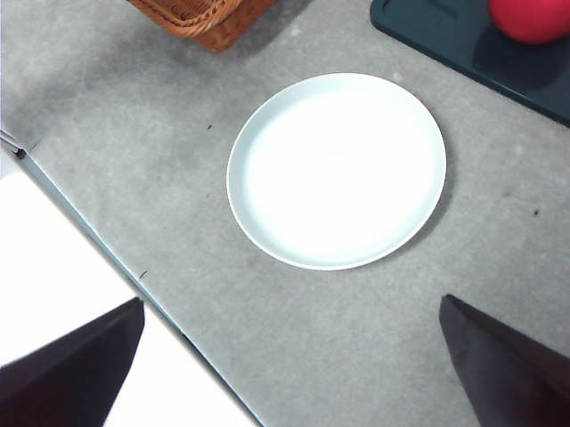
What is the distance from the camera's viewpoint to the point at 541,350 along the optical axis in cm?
8.8

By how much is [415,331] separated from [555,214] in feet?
0.448

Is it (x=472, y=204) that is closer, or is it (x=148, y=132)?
(x=472, y=204)

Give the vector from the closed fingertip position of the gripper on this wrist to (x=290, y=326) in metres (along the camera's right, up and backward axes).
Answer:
(-0.002, -0.060, -0.194)

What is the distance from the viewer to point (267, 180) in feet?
1.198

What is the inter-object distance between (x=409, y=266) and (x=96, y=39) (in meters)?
0.456

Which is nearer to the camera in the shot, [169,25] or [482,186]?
[482,186]

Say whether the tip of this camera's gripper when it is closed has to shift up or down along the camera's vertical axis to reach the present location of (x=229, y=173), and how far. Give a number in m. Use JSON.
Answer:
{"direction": "up", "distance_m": 0.064}

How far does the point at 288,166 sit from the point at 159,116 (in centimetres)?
16.2

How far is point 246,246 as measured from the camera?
0.350 metres

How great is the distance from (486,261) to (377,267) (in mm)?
80

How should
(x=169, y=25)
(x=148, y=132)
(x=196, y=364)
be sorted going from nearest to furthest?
(x=196, y=364) → (x=169, y=25) → (x=148, y=132)

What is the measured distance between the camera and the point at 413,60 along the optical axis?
1.243 feet

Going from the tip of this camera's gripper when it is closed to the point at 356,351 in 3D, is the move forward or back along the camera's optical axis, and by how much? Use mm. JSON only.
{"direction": "forward", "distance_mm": 176}

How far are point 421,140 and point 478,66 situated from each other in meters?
0.087

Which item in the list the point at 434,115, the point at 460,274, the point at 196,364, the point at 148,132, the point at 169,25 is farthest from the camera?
the point at 148,132

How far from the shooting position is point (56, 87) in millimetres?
480

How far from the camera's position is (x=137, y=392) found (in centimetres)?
32.5

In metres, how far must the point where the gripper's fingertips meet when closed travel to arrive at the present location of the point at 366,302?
0.199

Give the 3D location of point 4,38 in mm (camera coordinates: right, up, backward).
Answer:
(-390, 237, -542)

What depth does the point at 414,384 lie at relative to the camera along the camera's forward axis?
0.283 meters

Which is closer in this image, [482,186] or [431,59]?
[482,186]

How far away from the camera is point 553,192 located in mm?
308

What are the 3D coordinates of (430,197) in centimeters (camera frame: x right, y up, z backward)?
(10.9, 1.1, -31.7)

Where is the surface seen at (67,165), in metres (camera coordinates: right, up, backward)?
(-0.241, 0.051, -0.432)

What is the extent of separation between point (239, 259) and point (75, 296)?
15.9cm

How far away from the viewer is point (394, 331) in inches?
11.75
